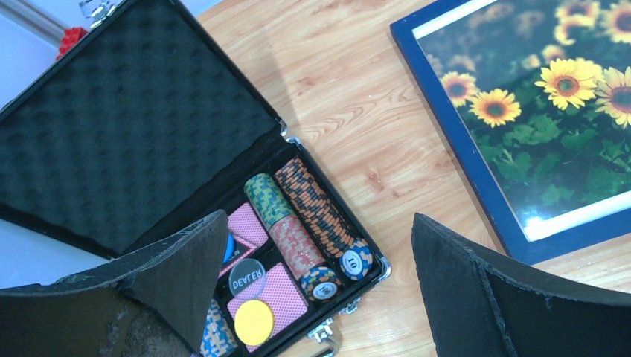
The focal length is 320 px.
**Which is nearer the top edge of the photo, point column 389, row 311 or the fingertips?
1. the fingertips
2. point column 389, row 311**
1.

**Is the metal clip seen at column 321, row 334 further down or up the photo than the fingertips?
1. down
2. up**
1.

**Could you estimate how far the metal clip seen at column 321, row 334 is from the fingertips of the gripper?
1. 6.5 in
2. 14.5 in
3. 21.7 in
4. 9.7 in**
4.

